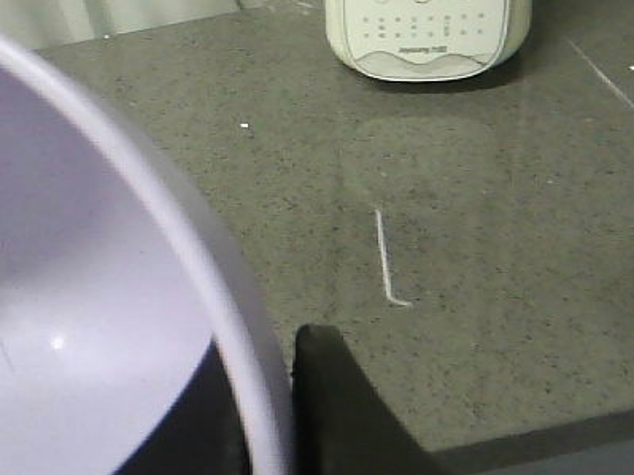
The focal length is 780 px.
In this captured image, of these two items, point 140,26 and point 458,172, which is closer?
point 458,172

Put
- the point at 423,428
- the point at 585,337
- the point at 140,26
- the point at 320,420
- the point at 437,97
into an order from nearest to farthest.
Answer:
the point at 320,420 < the point at 423,428 < the point at 585,337 < the point at 437,97 < the point at 140,26

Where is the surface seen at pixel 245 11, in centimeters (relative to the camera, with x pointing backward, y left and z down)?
(-95.0, 8.8, -27.9)

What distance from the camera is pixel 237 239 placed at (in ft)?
2.136

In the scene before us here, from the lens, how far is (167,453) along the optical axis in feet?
0.265

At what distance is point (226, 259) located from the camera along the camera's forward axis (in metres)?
0.098

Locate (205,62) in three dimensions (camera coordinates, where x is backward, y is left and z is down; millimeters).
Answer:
(-870, 125, -198)

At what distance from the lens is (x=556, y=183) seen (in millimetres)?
667

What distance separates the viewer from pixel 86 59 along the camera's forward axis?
905 millimetres

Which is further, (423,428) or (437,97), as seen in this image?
(437,97)

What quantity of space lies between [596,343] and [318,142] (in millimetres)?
313

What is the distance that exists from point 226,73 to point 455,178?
30.3cm

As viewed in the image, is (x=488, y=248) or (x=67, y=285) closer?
(x=67, y=285)

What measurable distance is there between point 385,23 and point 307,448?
676 mm

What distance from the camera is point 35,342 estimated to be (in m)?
0.156

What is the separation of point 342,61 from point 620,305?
378mm

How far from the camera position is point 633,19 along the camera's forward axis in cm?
84.1

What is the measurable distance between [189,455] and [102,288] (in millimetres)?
76

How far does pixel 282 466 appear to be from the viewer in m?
0.089

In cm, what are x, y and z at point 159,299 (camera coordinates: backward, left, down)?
(-14.3, 2.9, 1.1)

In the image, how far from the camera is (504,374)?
535 mm

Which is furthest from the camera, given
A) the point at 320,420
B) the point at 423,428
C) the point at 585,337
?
the point at 585,337

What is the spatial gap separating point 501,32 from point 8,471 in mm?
657
